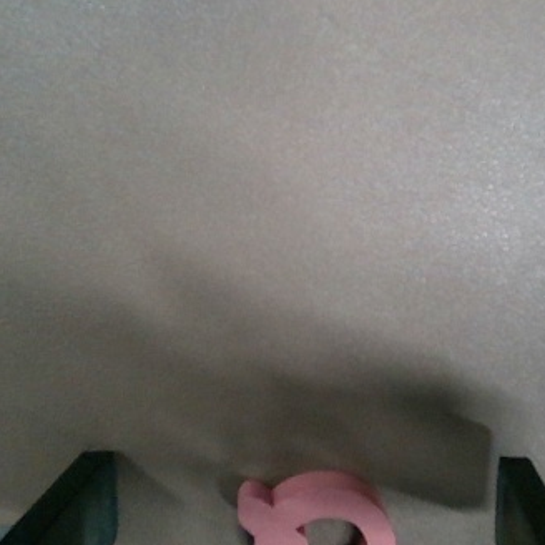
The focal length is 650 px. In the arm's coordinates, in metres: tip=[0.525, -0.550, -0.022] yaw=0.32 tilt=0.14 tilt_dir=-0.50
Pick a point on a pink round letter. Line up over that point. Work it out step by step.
Pink round letter: at (318, 539)
Spot straight below the gripper: (308, 488)
Gap right in the picture ≈ 0.002 m
Gap up in the picture ≈ -0.005 m
Picture right, in the arm's axes = (cos(yaw), sin(yaw)) = (cos(0.32), sin(0.32)) = (0.949, 0.315)
Picture up, in the arm's axes = (-sin(yaw), cos(yaw)) = (-0.315, 0.949)
Move = gap right * picture right + gap up * picture up = 0.002 * (0.949, 0.315) + (-0.005) * (-0.315, 0.949) = (0.003, -0.004) m
Goal = tip + move = (0.525, -0.550) + (0.003, -0.004) = (0.528, -0.554) m
Distance to move = sqrt(0.003^2 + (-0.004)^2) = 0.005 m
Already lined up (within 0.02 m)? 0.005 < 0.02, so yes
